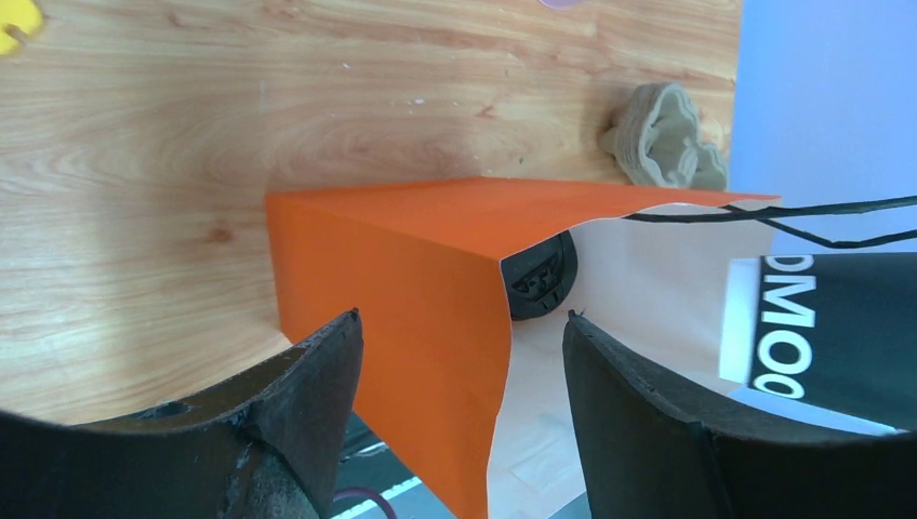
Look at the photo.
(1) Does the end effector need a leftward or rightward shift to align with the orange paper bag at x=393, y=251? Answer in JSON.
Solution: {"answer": "left"}
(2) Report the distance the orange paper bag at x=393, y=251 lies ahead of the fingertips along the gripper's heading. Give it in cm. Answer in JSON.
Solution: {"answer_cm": 4.7}
